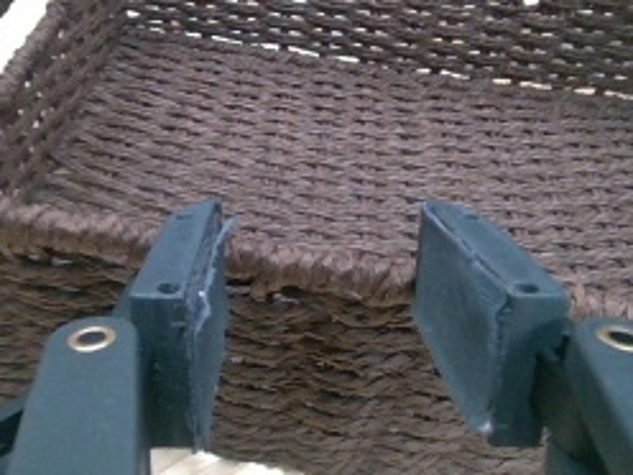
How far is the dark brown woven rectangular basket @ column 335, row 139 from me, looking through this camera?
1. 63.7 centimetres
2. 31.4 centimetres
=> 2
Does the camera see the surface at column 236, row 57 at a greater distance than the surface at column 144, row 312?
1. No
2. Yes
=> 2
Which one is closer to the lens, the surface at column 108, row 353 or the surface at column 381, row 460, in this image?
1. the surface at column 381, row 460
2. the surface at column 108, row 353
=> 2
